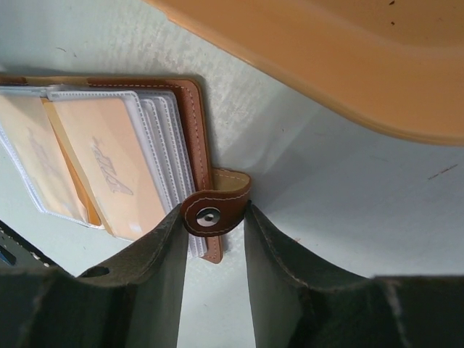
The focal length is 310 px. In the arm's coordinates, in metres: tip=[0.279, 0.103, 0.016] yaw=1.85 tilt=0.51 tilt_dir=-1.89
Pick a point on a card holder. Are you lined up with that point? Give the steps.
Card holder: at (215, 188)
Spot straight below the gripper: (216, 209)
Error right in the image ≈ 0.001 m
Error up in the image ≈ 0.013 m
Image right, in the arm's axes = (cos(yaw), sin(yaw)) = (cos(1.85), sin(1.85)) = (-0.276, 0.961)
Image up, in the arm's axes = (-sin(yaw), cos(yaw)) = (-0.961, -0.276)
Move = error right × image right + error up × image up = 0.001 × (-0.276, 0.961) + 0.013 × (-0.961, -0.276) = (-0.013, -0.003) m
Target = tip + move = (0.279, 0.103) + (-0.013, -0.003) = (0.266, 0.100) m
Distance to move = √((-0.013)² + (-0.003)²) = 0.013 m
Lined up (within 0.02 m)? 0.013 < 0.02, so yes
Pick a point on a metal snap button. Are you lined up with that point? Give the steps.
Metal snap button: at (209, 215)
Spot straight below the gripper: (216, 209)
Error right in the image ≈ 0.004 m
Error up in the image ≈ 0.009 m
Image right, in the arm's axes = (cos(yaw), sin(yaw)) = (cos(1.85), sin(1.85)) = (-0.276, 0.961)
Image up, in the arm's axes = (-sin(yaw), cos(yaw)) = (-0.961, -0.276)
Move = error right × image right + error up × image up = 0.004 × (-0.276, 0.961) + 0.009 × (-0.961, -0.276) = (-0.010, 0.001) m
Target = tip + move = (0.279, 0.103) + (-0.010, 0.001) = (0.269, 0.104) m
Distance to move = √((-0.010)² + 0.001²) = 0.010 m
Lined up (within 0.02 m)? 0.010 < 0.02, so yes
